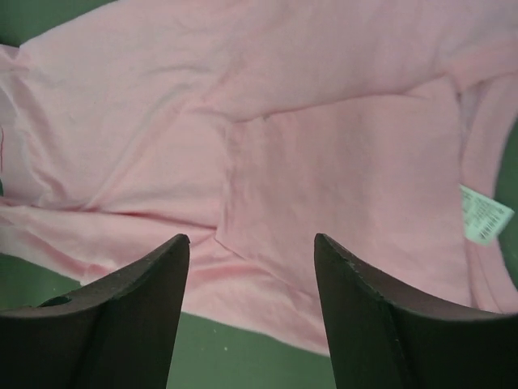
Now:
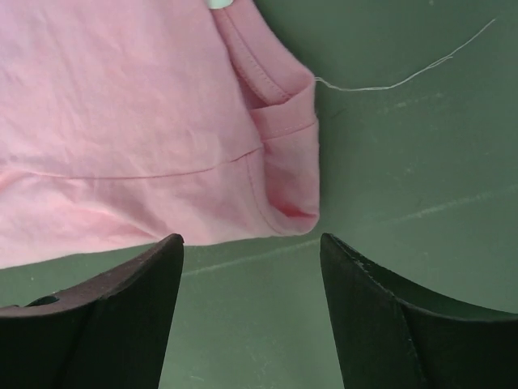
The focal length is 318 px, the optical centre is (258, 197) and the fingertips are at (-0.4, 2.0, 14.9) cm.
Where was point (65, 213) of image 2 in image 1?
[279, 309]
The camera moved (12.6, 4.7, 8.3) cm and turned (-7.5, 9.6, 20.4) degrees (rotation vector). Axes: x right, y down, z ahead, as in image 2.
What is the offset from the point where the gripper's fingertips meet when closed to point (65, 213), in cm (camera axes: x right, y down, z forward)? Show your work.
In image 1: (279, 309)
Lens distortion: small
Corrected for the turn = (279, 309) rotated by (7.5, -9.6, -20.4) degrees = (256, 260)
Shift in x = 256 − 65 = 191 px
Pixels from centre = 256 − 258 = -2 px
Depth = (focal length × move right − pixels from centre × move ahead) ÷ shift = (318 × 12.6 − (-2) × 8.3) ÷ 191 = (4006.8 − (-16.6)) ÷ 191 = 4023.4 ÷ 191 = 21.1 cm
Right of the camera ≈ -13.0 cm
Down from the camera ≈ 1.1 cm
Offset = (right, down, depth) − fingertips = (-13.0, 1.1, 21.1) − (-0.4, 2.0, 14.9) = (-12.6, -0.9, 6.2) cm
Between the fingers? no
